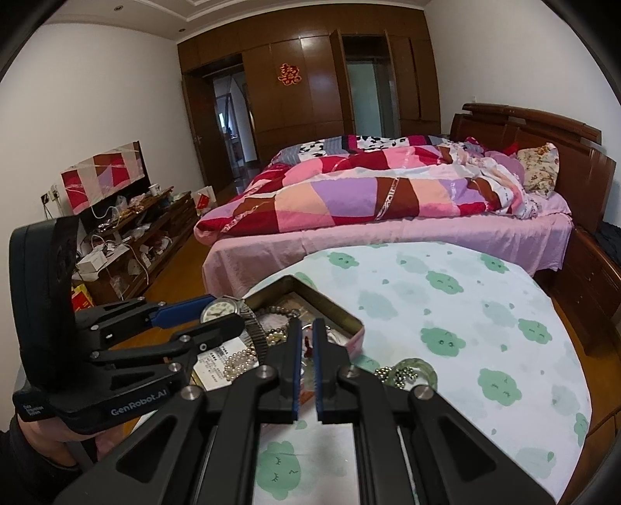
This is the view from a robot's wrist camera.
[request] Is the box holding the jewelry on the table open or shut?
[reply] Open
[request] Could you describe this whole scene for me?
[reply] This is a bedroom with white walls, a wooden floor and dark wood furniture, including a bed with a colorful patchwork-style cover. In the foreground, a black gripper reaches over a table covered with a white cloth with green cartoon shapes, where a box of beaded jewelry sits. A cluttered wooden cabinet stands along the left wall, below a screen partly draped with a patterned cloth.
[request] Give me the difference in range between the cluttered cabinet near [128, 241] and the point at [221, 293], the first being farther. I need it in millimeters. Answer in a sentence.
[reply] Depth-wise, the cluttered cabinet near [128, 241] exceeds the point at [221, 293] by 385 millimetres.
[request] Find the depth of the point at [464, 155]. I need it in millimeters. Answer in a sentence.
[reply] The camera sees the point at [464, 155] at a depth of 1150 millimetres.
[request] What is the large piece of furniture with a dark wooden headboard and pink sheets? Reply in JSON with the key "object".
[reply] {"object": "bed"}
